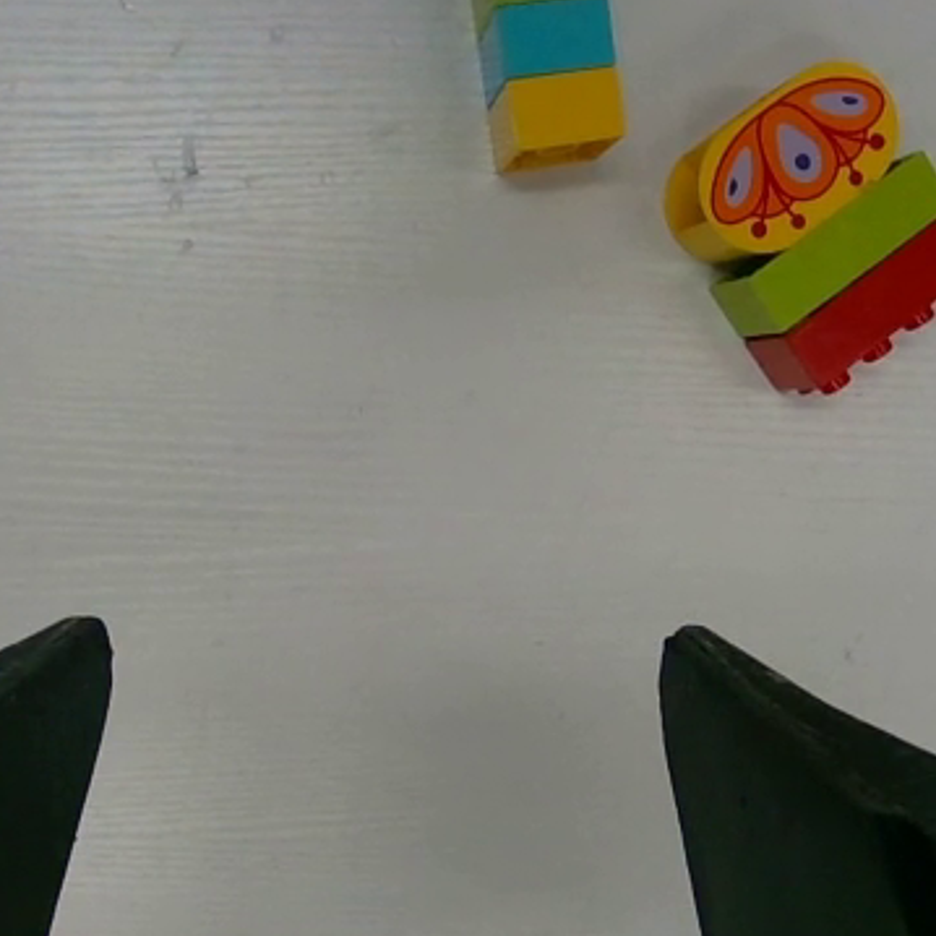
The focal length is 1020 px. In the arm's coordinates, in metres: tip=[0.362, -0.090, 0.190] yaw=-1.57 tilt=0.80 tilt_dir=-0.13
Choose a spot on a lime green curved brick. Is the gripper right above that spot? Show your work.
Lime green curved brick: pixel (780, 290)
Going straight down, the gripper lands at: (327, 532)
Offset right in the image: about 0.127 m
Offset up in the image: about 0.072 m
Image right, in the arm's axes = (cos(yaw), sin(yaw)) = (cos(-1.57), sin(-1.57)) = (0.001, -1.000)
Image up, in the arm's axes = (-sin(yaw), cos(yaw)) = (1.000, 0.001)
Move = offset right * image right + offset up * image up = 0.127 * (0.001, -1.000) + 0.072 * (1.000, 0.001) = (0.072, -0.127) m
New position = tip + move = (0.362, -0.090) + (0.072, -0.127) = (0.434, -0.217) m
Length of the move = sqrt(0.072^2 + (-0.127)^2) = 0.146 m
Lined up (within 0.02 m)? 0.146 >= 0.02, so no
